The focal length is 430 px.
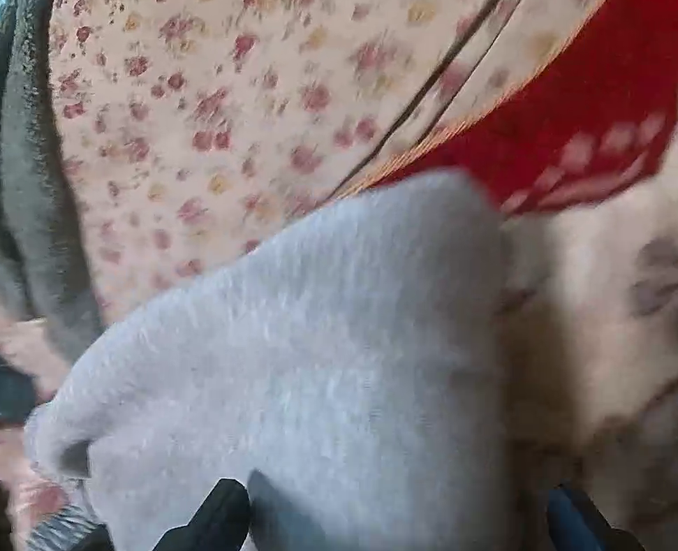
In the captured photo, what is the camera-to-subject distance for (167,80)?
41.9 cm

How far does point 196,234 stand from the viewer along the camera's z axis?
18.65 inches

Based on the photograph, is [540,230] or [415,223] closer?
[415,223]

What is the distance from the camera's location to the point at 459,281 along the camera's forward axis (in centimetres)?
12.6

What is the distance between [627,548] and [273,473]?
0.297 ft

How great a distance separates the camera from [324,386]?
0.11 meters

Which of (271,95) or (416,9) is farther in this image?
(271,95)

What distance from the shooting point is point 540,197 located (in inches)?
9.98

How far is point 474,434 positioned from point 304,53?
37.1 cm

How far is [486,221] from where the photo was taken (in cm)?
15.5

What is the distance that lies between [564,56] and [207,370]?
313 millimetres

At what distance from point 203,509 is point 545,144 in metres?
0.30

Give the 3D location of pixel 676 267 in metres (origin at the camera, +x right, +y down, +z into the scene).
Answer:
(0.153, -0.013, 0.153)

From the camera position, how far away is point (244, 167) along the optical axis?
420 mm

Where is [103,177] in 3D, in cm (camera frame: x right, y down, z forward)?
(-31.4, -14.5, 50.4)

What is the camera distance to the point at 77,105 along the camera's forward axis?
459 millimetres

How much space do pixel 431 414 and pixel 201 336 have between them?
76mm

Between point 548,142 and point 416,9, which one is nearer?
point 548,142

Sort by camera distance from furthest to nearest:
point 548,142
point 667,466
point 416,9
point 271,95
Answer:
point 271,95 → point 416,9 → point 548,142 → point 667,466

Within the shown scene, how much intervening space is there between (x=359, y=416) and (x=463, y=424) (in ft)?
0.09

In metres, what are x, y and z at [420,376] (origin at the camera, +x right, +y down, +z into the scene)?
(0.020, 0.025, 0.104)

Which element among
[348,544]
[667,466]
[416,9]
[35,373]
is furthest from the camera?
[35,373]

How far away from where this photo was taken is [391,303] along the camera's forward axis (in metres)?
0.12
